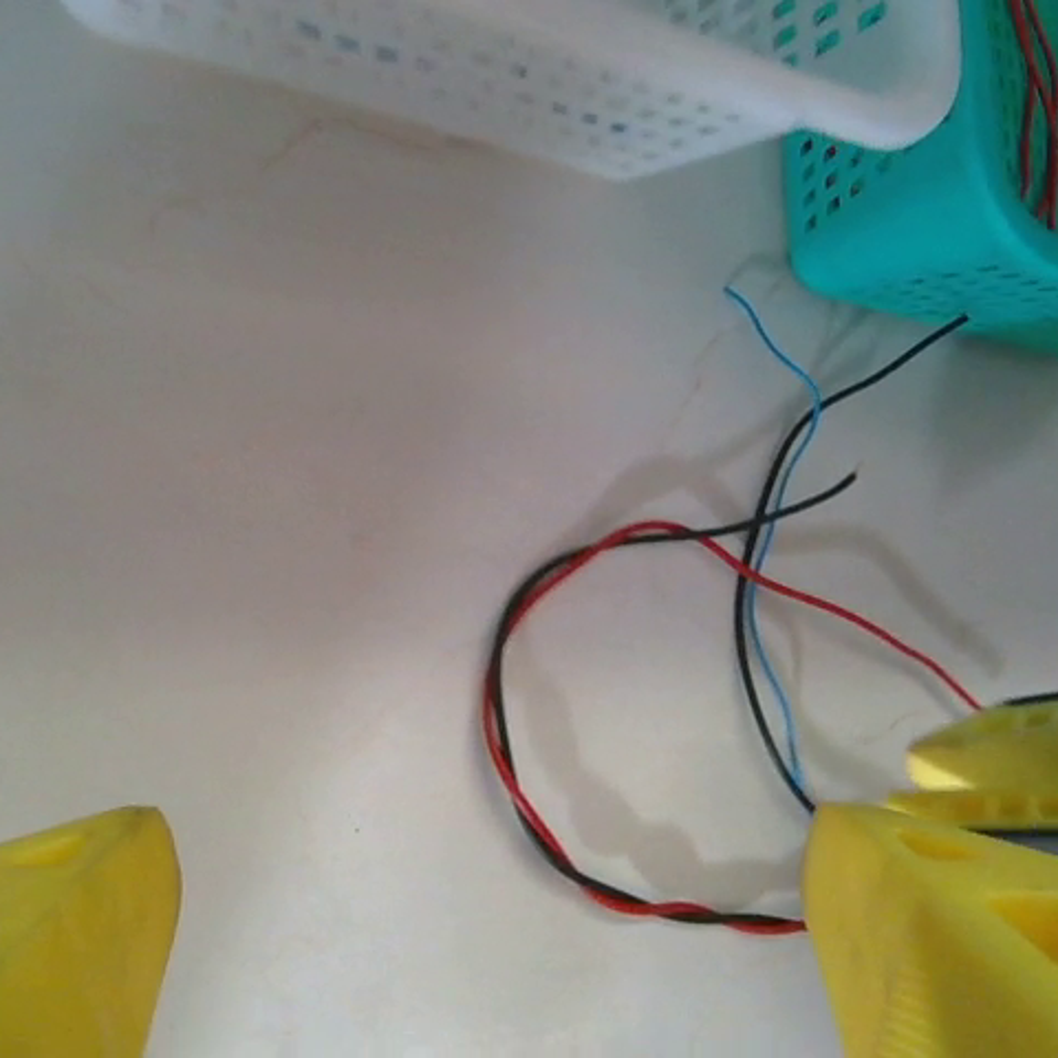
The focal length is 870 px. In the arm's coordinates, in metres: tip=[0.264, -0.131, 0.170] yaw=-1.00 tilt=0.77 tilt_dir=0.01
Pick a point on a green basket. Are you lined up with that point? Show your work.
Green basket: pixel (922, 232)
Going straight down, the gripper lands at: (222, 759)
Error right in the image ≈ 0.195 m
Error up in the image ≈ 0.158 m
Image right, in the arm's axes = (cos(yaw), sin(yaw)) = (cos(-1.00), sin(-1.00)) = (0.540, -0.841)
Image up, in the arm's axes = (-sin(yaw), cos(yaw)) = (0.841, 0.540)
Move = error right × image right + error up × image up = 0.195 × (0.540, -0.841) + 0.158 × (0.841, 0.540) = (0.238, -0.079) m
Target = tip + move = (0.264, -0.131) + (0.238, -0.079) = (0.502, -0.210) m
Distance to move = √(0.238² + (-0.079)²) = 0.251 m
Lined up (within 0.02 m)? 0.251 ≥ 0.02, so no
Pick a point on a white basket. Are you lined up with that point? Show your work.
White basket: pixel (622, 89)
Going straight down, the gripper lands at: (222, 759)
Error right in the image ≈ 0.074 m
Error up in the image ≈ 0.163 m
Image right, in the arm's axes = (cos(yaw), sin(yaw)) = (cos(-1.00), sin(-1.00)) = (0.540, -0.841)
Image up, in the arm's axes = (-sin(yaw), cos(yaw)) = (0.841, 0.540)
Move = error right × image right + error up × image up = 0.074 × (0.540, -0.841) + 0.163 × (0.841, 0.540) = (0.177, 0.026) m
Target = tip + move = (0.264, -0.131) + (0.177, 0.026) = (0.441, -0.105) m
Distance to move = √(0.177² + 0.026²) = 0.179 m
Lined up (within 0.02 m)? 0.179 ≥ 0.02, so no
